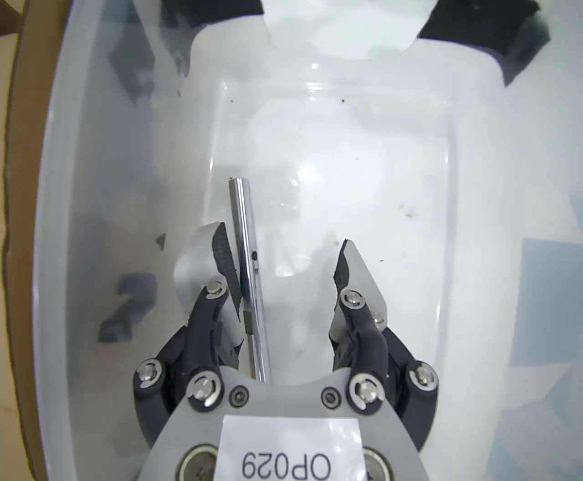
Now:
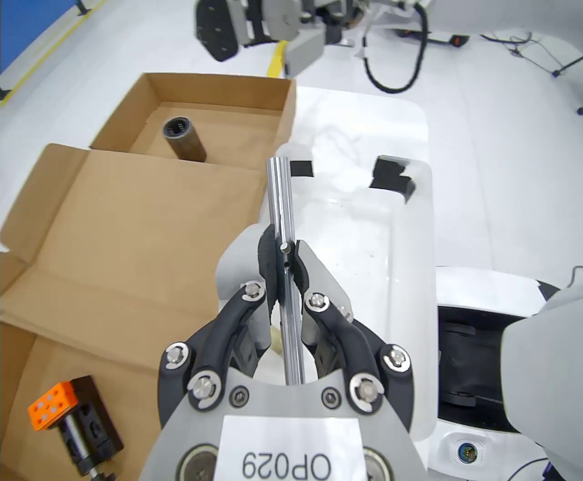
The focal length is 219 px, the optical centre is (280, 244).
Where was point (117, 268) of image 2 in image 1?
out of view
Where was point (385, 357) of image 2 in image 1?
on the gripper
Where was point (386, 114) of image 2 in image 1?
out of view
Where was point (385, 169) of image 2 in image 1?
out of view
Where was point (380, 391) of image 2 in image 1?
on the gripper
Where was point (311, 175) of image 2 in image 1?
[254, 7]
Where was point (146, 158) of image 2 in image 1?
out of view
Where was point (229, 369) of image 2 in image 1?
on the gripper
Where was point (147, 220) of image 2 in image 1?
out of view
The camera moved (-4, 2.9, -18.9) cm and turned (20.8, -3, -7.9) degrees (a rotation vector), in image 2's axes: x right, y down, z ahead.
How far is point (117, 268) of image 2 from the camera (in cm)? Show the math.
Match in image 1: out of view, so can't triangulate
Depth ≈ 28.1 cm
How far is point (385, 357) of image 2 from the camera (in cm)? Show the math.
Match in image 1: it moves with the camera, so can't triangulate
Depth ≈ 7.1 cm
